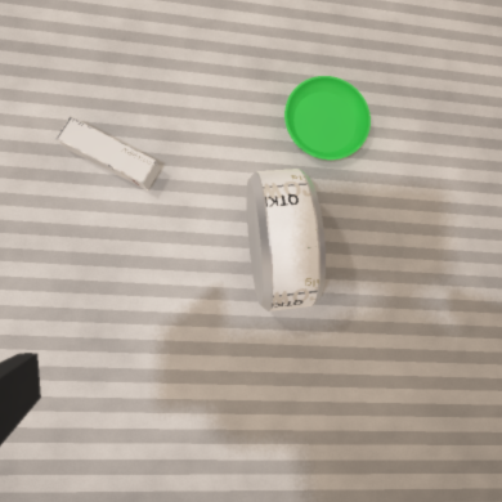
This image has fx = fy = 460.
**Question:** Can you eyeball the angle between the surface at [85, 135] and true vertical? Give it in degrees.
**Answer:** 90°

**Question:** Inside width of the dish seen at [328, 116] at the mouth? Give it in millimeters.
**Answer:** 61 mm

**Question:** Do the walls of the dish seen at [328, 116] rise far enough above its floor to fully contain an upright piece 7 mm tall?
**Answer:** yes

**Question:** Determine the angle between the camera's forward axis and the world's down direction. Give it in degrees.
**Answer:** 6°

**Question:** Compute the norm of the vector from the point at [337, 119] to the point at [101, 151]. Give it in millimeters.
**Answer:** 169 mm

